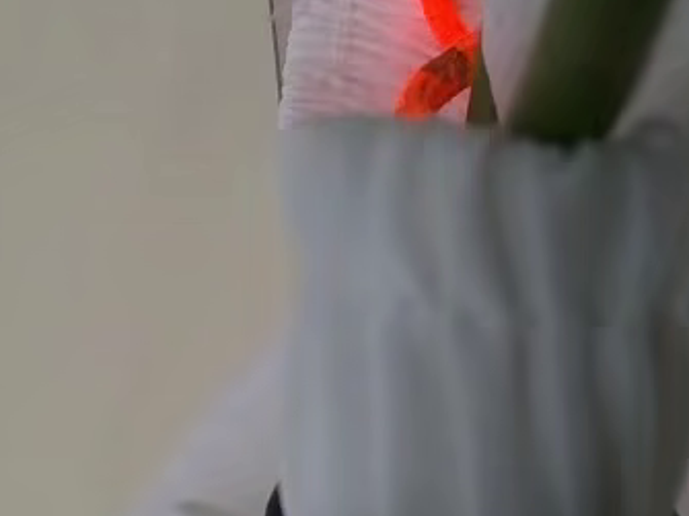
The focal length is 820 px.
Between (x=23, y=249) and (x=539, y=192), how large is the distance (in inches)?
12.29

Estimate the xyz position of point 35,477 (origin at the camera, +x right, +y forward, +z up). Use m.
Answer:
(-0.124, 0.322, -0.089)

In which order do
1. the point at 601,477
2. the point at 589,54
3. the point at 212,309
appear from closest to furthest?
the point at 601,477 < the point at 589,54 < the point at 212,309

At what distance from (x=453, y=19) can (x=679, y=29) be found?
0.049 meters

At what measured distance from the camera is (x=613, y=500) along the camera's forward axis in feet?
0.211

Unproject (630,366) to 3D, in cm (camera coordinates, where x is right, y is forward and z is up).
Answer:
(2.4, 6.8, -0.9)

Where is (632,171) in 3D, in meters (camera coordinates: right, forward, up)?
(0.026, 0.074, 0.008)

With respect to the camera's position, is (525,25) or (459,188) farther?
(525,25)

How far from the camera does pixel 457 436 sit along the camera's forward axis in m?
0.065

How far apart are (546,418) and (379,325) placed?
0.016m

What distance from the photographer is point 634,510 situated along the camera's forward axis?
0.066 meters

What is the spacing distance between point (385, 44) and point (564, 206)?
3.49 inches

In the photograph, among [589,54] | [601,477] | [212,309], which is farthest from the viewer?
[212,309]

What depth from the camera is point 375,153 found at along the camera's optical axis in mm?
71

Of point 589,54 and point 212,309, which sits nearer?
point 589,54

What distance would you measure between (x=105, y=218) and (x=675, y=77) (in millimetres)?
249

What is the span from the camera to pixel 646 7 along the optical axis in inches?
3.44

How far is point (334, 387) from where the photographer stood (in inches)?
2.74

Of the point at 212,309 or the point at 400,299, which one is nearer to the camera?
the point at 400,299

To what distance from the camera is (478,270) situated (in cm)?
6.6

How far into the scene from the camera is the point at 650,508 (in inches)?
2.66

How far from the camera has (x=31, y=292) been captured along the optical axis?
1.096 feet

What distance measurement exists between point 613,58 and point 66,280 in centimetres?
27.2
